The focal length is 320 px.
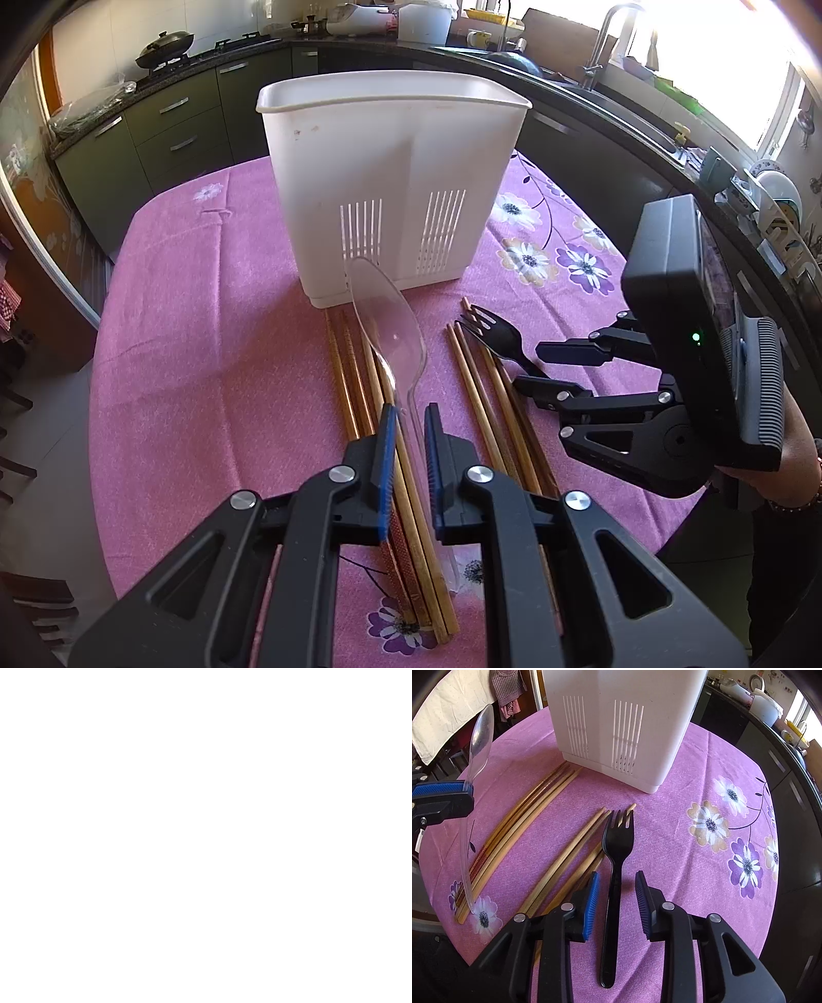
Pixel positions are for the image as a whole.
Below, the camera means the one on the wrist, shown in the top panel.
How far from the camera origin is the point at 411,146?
138 millimetres

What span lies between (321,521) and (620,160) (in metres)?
0.767

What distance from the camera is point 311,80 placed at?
5.16 inches

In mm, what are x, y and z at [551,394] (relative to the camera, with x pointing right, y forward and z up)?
(90, 182, -36)

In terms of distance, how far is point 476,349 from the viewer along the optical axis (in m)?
0.231

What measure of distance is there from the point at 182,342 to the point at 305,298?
112 mm

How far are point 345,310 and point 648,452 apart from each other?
217 millimetres

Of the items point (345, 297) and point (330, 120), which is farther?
point (345, 297)

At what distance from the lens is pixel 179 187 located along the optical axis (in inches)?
12.73

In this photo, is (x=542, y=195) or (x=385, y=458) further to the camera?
(x=542, y=195)

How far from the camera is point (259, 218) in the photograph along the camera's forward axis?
0.289 metres

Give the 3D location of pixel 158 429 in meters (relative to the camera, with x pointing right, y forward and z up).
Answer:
(-0.183, 0.172, -0.068)

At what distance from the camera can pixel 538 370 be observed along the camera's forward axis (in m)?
0.220

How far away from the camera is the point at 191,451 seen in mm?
169

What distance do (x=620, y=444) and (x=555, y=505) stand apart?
0.277 feet

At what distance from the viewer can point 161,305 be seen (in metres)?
0.225

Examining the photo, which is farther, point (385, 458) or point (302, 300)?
point (302, 300)
